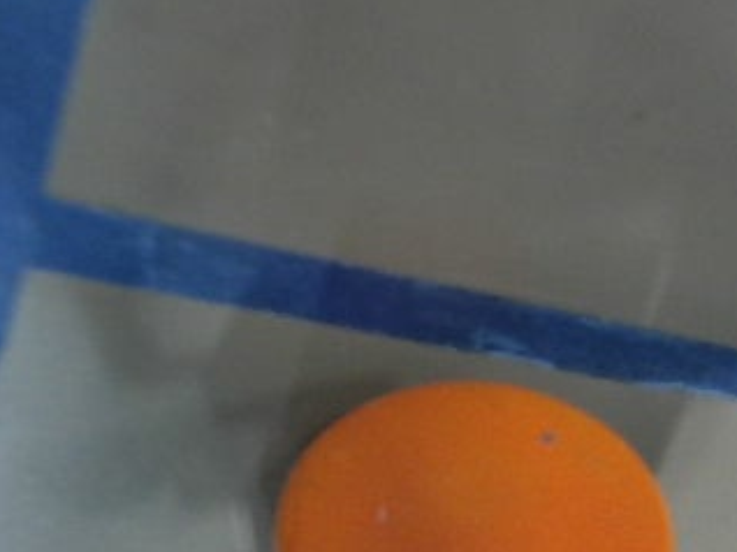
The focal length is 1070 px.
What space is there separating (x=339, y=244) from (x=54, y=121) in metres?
0.038

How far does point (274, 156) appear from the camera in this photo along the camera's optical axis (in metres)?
0.127

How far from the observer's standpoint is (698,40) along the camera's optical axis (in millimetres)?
130

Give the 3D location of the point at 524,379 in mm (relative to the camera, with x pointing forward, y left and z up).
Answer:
(157, -23, -15)

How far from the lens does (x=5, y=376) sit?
0.137 meters

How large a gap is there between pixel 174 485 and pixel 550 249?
63mm

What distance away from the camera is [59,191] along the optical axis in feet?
0.406

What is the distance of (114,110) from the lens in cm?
11.9

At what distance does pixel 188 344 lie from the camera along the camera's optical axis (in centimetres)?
14.1

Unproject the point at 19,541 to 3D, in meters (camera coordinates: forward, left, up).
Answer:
(0.155, 0.050, -0.038)

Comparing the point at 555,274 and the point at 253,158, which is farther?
the point at 555,274

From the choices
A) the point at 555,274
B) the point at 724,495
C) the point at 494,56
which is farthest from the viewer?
the point at 724,495

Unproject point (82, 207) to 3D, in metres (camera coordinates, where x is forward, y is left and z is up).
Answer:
(0.125, 0.033, 0.008)

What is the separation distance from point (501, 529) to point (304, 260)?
0.135 ft

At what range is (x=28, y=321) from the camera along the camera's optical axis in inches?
5.26

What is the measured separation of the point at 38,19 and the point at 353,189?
4.2cm

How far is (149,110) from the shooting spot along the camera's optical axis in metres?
0.120

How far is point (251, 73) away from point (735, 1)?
0.058 metres

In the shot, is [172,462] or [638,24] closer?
[638,24]

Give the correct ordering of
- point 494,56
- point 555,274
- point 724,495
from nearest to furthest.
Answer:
point 494,56 → point 555,274 → point 724,495

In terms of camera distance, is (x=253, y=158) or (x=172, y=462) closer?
(x=253, y=158)

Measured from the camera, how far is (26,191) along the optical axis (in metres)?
0.123

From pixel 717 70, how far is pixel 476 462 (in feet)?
0.192
